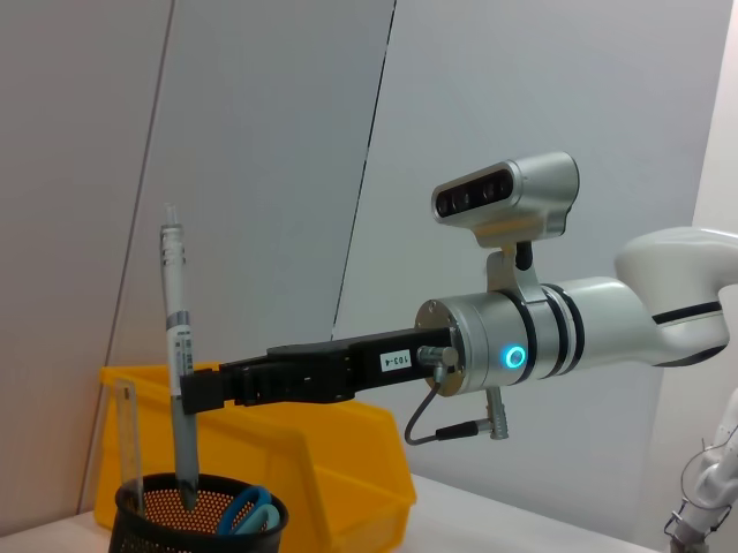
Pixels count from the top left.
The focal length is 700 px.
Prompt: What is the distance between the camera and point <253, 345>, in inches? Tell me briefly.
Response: Looking through the camera, point <253, 345> is about 29.4 in away.

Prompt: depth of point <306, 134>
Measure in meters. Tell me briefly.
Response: Point <306, 134> lies at roughly 0.765 m from the camera.

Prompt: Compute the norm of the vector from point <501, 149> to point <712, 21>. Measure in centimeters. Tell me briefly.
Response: The vector from point <501, 149> to point <712, 21> has a length of 26.2 cm.

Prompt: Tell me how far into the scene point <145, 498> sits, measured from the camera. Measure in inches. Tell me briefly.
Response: In camera coordinates, point <145, 498> has a depth of 14.2 in.

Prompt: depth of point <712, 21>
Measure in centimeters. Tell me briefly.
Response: The z-distance from the camera to point <712, 21> is 78.2 cm.

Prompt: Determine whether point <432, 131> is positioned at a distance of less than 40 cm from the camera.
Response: nope

